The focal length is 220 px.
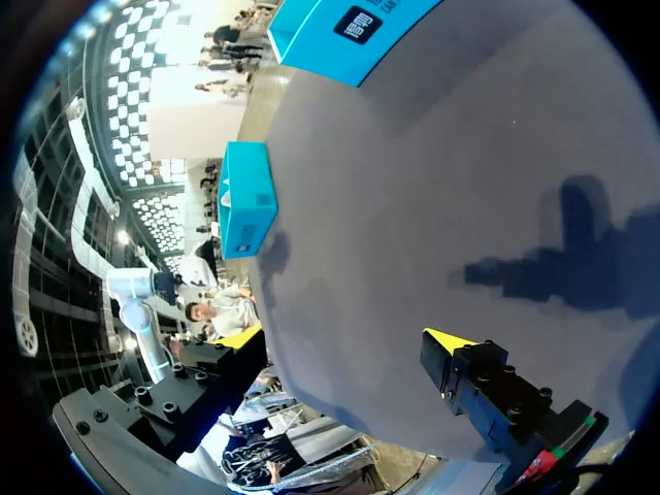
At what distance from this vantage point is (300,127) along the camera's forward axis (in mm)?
457

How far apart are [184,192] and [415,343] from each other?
778.6 cm

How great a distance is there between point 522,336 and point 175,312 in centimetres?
834.3

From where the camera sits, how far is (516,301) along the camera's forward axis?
160mm

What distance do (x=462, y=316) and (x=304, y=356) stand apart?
1.674 ft

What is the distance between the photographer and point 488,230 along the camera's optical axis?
181mm

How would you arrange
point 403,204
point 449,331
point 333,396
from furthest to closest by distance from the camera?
point 333,396 > point 403,204 > point 449,331

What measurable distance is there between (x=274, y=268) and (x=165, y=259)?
7723 millimetres

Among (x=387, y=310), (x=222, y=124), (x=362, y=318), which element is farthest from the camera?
(x=222, y=124)

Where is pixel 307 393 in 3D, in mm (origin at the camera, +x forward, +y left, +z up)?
(633, 127, -486)

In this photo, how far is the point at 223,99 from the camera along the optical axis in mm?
3655

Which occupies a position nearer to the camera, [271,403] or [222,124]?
[271,403]

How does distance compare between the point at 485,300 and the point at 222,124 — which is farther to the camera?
the point at 222,124

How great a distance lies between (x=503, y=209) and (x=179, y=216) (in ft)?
25.884

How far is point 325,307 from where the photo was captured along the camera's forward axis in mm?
450

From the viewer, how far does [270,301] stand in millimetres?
775

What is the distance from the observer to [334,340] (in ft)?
1.432

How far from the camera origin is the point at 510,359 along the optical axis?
0.525 feet

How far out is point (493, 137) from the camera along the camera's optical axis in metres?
0.156

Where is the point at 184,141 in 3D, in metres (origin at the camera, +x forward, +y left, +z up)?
(3.944, 4.191, 2.918)

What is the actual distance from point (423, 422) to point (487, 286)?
0.249 metres

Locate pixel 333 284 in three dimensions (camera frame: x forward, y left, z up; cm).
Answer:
(41.1, 2.1, -5.9)
